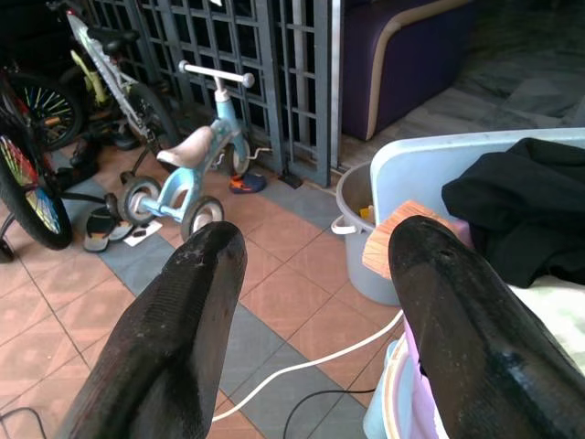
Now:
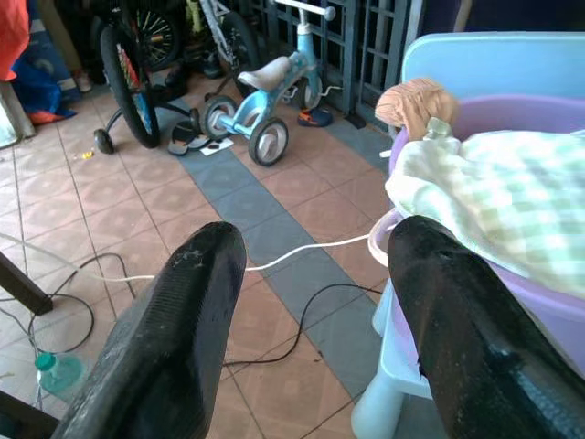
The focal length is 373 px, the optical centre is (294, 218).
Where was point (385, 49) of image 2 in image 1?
[309, 108]
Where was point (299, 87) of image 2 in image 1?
[225, 153]
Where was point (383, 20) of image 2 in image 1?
[303, 81]
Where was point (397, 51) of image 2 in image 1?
[324, 111]
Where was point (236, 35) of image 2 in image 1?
[146, 105]
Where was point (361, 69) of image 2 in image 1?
[288, 128]
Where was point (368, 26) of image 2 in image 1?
[290, 87]
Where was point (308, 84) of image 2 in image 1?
[235, 149]
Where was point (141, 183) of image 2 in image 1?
[54, 296]
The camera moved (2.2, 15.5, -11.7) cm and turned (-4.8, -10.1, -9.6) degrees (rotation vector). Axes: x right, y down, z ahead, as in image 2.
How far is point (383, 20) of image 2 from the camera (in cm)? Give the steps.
Match in image 1: (303, 81)
Lens distortion: small
Without the rotation = (303, 81) rotated by (4.8, 10.1, 9.6) degrees = (398, 50)
Parallax in y = 50 - 20 = 30 px
Pixels from centre = 50 - 218 = -168 px
Depth = (focal length * move down - pixels from centre * move ahead) / parallax = (373 * 15.5 - (-168) * (-11.7)) / 30 = (5781.5 - 1965.6) / 30 = 3815.9 / 30 = 127.2 cm
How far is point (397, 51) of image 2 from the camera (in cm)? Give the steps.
Match in image 1: (324, 111)
Lens distortion: small
Without the rotation = (324, 111) rotated by (4.8, 10.1, 9.6) degrees = (415, 85)
Parallax in y = 85 - 51 = 34 px
Pixels from centre = 85 - 218 = -133 px
Depth = (focal length * move down - pixels from centre * move ahead) / parallax = (373 * 15.5 - (-133) * (-11.7)) / 34 = (5781.5 - 1556.1) / 34 = 4225.4 / 34 = 124.3 cm
